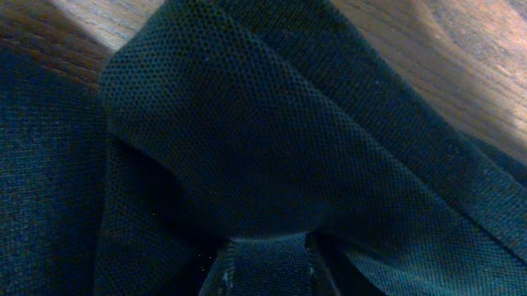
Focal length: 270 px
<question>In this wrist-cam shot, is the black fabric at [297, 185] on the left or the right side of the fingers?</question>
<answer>Right.</answer>
